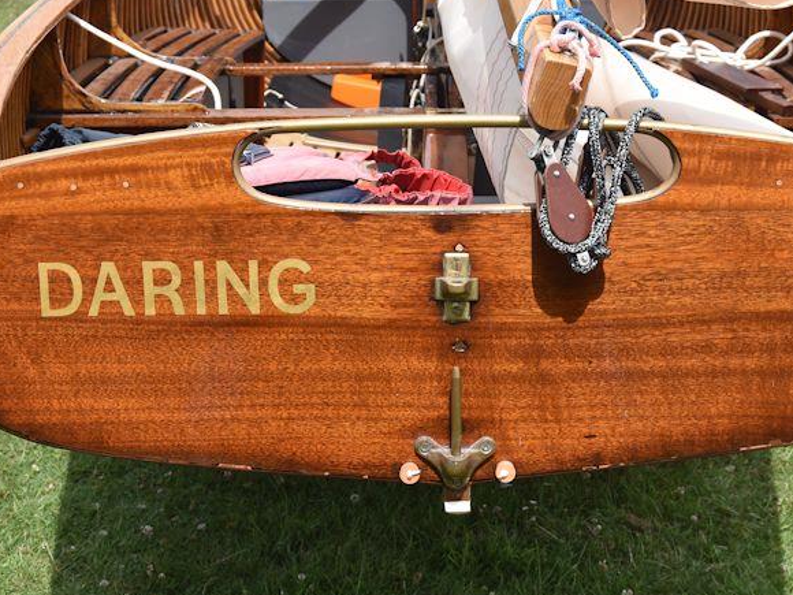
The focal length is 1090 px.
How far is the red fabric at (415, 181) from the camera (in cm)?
230.5
